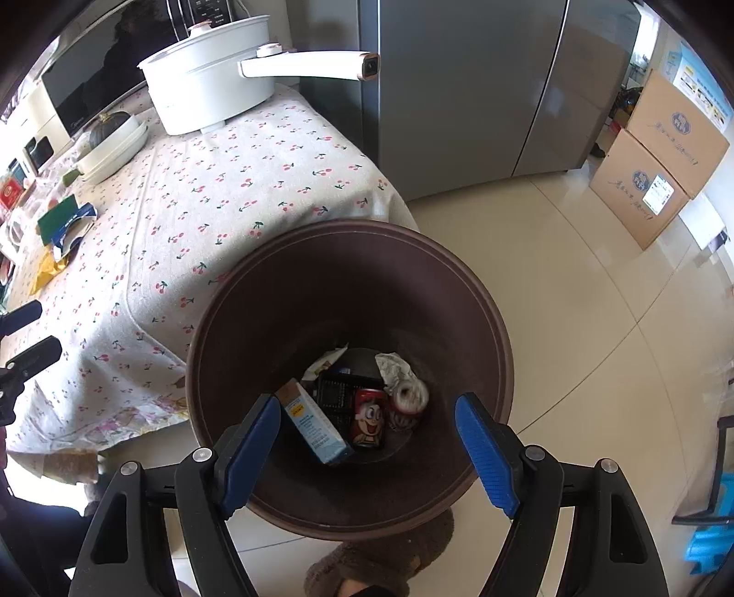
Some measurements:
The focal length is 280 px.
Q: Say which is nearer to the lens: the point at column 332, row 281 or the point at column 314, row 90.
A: The point at column 332, row 281
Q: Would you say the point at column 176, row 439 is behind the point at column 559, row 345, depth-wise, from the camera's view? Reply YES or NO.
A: NO
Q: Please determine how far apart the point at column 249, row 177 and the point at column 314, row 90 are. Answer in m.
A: 0.525 m
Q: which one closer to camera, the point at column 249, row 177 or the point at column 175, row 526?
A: The point at column 249, row 177
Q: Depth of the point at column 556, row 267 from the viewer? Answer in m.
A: 0.556 m
